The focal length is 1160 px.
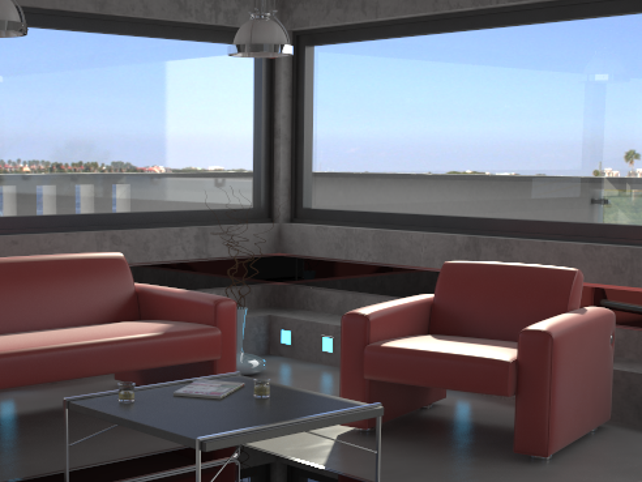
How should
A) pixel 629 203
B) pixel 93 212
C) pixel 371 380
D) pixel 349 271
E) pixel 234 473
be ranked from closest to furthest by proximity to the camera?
1. pixel 234 473
2. pixel 371 380
3. pixel 629 203
4. pixel 93 212
5. pixel 349 271

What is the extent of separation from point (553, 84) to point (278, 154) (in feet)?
7.90

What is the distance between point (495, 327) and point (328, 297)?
2444 millimetres

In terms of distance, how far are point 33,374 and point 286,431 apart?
175 cm

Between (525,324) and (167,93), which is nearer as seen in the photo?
(525,324)

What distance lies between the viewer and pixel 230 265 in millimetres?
8862

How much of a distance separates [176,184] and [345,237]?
1317mm

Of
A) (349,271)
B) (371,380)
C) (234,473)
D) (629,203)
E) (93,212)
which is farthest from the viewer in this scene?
(349,271)

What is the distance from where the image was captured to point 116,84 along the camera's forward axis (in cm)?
820

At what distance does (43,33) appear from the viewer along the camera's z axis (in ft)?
25.4

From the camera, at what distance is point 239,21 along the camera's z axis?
879 centimetres

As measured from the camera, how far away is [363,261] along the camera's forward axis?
8.59 m

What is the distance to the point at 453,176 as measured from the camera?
822 cm

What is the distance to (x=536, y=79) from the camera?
771cm

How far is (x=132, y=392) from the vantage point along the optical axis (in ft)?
16.3

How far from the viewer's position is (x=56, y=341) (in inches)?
234

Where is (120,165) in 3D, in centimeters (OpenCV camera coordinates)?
(-144, -55, 826)

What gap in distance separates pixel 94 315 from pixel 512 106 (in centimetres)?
308

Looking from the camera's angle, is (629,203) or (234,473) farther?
(629,203)

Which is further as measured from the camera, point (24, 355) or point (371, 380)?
point (371, 380)

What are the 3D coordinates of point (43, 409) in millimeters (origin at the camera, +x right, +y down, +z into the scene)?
(-1633, 992, 6673)

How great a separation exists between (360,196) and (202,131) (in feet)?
4.24

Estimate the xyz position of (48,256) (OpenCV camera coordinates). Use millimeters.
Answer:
(-1642, 92, 6880)
